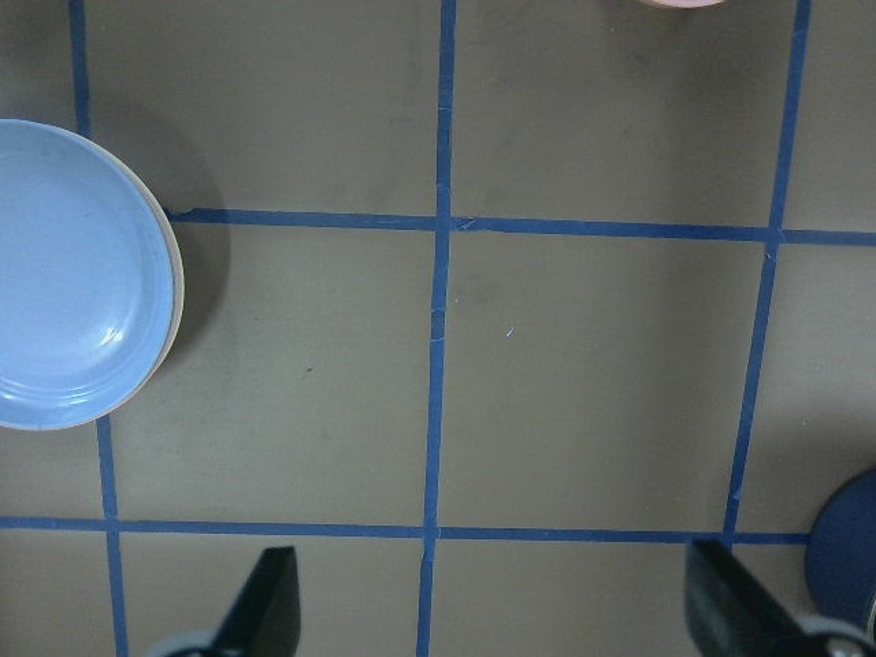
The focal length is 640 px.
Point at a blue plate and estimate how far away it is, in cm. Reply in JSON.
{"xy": [69, 274], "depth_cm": 44.5}
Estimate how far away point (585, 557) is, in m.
0.501
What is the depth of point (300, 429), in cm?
47.7
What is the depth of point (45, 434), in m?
0.475
